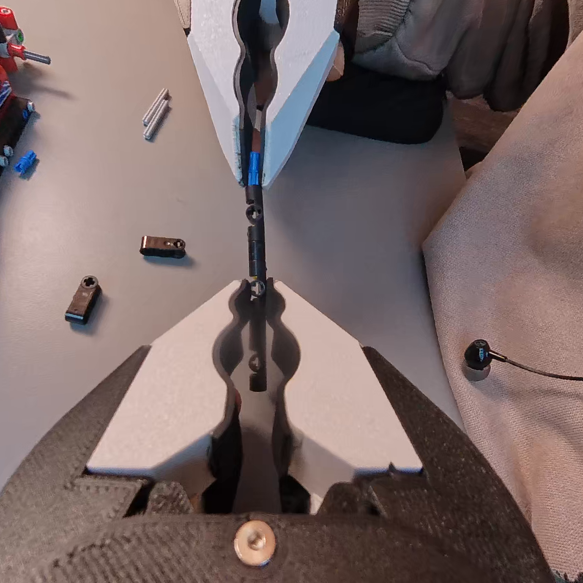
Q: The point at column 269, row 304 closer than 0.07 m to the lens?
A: no
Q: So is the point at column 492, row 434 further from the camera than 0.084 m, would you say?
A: yes
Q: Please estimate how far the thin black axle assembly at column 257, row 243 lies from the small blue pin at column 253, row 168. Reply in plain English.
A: Around 0.032 m, point to point.
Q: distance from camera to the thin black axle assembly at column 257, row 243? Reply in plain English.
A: 0.143 m from the camera.
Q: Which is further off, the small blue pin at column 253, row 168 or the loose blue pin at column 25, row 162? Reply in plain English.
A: The farther one is the loose blue pin.
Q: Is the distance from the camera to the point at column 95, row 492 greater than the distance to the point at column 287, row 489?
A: no
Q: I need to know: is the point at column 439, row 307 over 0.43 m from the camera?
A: no
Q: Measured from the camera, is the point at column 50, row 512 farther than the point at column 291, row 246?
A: no
